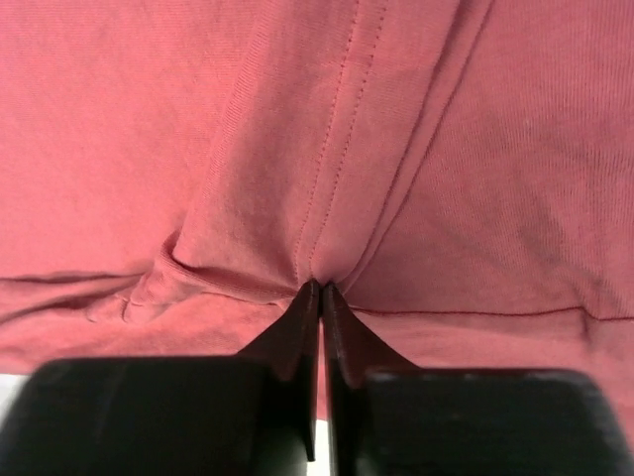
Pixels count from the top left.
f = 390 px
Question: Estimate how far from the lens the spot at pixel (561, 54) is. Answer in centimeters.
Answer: 8.9 cm

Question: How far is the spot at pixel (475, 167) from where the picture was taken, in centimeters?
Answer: 10.8 cm

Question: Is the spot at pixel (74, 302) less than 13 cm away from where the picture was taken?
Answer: no

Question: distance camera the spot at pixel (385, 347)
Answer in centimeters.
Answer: 8.6 cm

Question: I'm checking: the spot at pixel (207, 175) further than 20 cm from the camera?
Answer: no

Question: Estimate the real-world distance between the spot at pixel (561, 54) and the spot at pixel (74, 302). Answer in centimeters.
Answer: 23.0 cm

